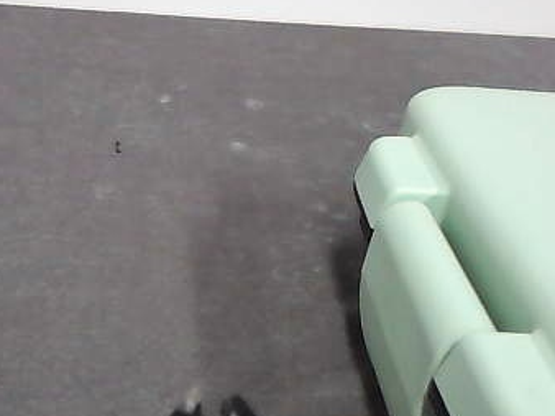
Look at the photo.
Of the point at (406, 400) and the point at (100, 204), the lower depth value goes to the point at (406, 400).
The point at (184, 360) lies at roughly 12 inches from the camera.
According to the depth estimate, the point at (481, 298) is 10 inches from the camera.
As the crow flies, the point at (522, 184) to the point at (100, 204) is 9 inches.
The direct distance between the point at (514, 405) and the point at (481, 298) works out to 2 inches.
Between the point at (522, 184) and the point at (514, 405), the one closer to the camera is the point at (514, 405).
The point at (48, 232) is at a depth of 14 inches.
